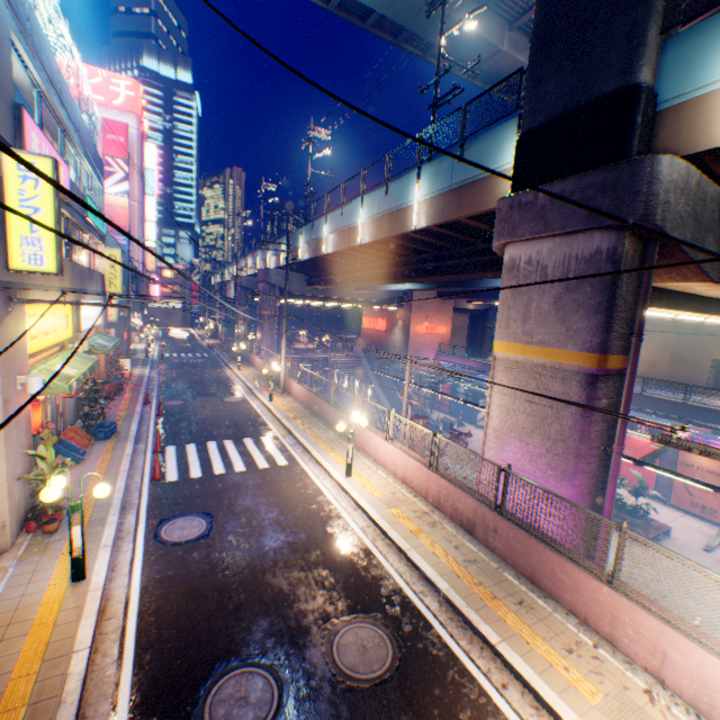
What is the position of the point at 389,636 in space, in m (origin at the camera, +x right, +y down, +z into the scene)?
(0.55, 5.11, 6.66)

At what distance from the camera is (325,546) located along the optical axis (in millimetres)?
9070

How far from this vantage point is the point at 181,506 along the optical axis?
34.0 feet

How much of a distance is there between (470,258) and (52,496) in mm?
16973

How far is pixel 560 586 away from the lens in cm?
735

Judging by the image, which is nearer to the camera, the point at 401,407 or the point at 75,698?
the point at 75,698

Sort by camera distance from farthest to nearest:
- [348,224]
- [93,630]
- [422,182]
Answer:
[348,224], [422,182], [93,630]

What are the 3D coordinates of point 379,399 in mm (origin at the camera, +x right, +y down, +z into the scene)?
(2251, 4566, 41156)

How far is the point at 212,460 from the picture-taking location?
1348 centimetres

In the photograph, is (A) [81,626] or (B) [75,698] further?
(A) [81,626]

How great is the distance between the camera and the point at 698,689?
17.9ft

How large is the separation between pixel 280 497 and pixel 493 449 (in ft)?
22.0

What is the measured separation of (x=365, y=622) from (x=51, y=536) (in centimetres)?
754

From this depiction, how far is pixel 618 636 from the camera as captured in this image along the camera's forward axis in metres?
6.42

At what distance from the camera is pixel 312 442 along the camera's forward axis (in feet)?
50.5

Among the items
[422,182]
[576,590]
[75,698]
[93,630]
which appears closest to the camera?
[75,698]

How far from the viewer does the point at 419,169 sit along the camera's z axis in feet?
49.5

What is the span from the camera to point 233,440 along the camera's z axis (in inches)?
614

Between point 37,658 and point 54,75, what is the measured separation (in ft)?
49.0

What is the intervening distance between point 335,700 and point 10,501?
25.9ft

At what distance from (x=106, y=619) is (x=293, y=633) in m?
3.43

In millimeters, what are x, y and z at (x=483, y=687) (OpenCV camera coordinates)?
(2000, 5323, 5844)

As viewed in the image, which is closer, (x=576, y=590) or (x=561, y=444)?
(x=576, y=590)
